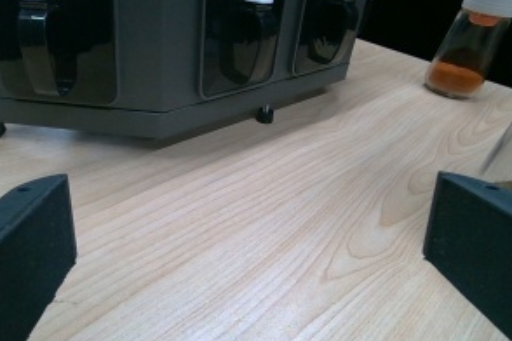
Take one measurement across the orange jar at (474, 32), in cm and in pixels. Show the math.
Physical size ≈ 5.3 cm
Edge pixels: (454, 22), (497, 44)
Size in pixels = sqrt((497 - 454)^2 + (44 - 22)^2) = 48 px
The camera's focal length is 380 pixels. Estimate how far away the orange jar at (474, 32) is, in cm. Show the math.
Depth = focal length * physical size / size in pixels = 380 * 5.3 / 48 = 42.0 cm
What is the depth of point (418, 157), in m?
0.347
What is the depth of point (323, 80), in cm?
40.1
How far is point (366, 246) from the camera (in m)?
0.240
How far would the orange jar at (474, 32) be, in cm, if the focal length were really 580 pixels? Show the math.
Depth = focal length * physical size / size in pixels = 580 * 5.3 / 48 = 64.0 cm
